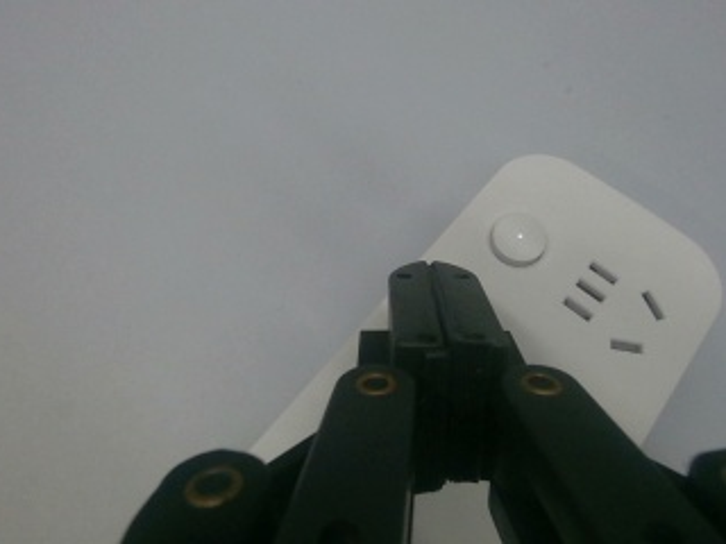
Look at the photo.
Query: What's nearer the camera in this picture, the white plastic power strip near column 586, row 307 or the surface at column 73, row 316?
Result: The white plastic power strip near column 586, row 307.
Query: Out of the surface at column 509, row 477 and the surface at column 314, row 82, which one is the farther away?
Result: The surface at column 314, row 82.
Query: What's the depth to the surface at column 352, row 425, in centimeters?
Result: Approx. 6.1 cm.
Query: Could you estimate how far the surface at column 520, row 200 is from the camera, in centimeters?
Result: Approx. 13.2 cm.
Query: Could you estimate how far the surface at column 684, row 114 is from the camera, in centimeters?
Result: Approx. 18.2 cm.
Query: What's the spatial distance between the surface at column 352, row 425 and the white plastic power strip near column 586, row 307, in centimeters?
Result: Approx. 8.2 cm.
